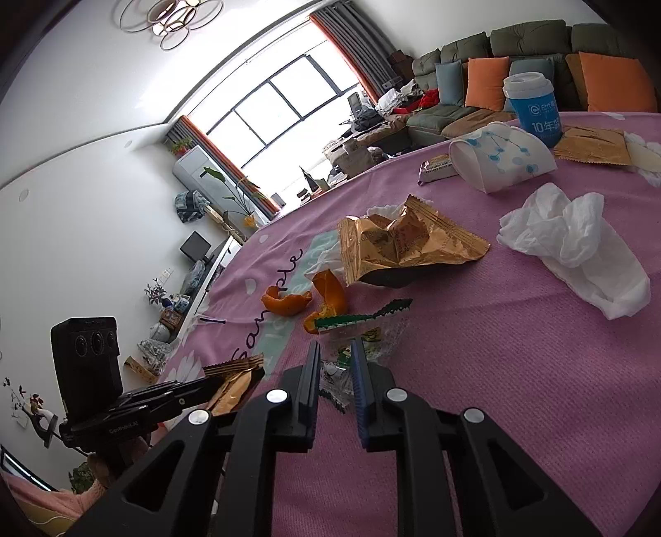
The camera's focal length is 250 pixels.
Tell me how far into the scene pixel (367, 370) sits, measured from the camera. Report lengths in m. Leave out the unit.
0.09
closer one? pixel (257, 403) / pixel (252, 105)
pixel (257, 403)
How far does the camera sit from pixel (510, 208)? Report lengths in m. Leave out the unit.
0.16
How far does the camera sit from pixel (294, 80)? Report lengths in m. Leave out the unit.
3.70
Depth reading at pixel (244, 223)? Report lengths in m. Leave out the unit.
3.46
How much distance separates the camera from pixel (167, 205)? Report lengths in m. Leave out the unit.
2.73
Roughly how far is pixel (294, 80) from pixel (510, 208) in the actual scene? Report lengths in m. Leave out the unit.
5.35
